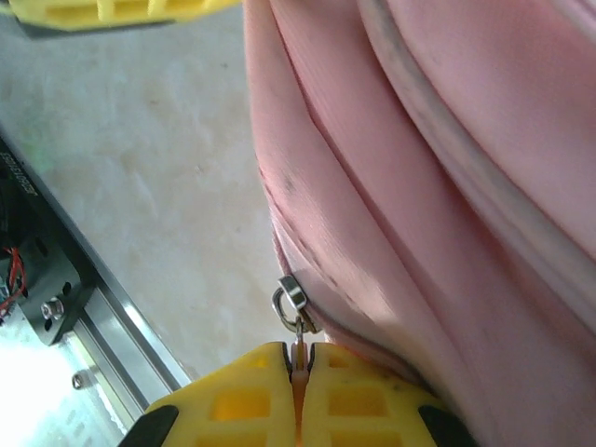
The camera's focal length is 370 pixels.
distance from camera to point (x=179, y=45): 177mm
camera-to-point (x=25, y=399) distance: 275mm
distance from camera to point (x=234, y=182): 169mm
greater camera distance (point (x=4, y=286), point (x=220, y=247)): Point (x=4, y=286)
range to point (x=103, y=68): 203mm
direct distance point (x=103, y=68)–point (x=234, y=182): 111mm
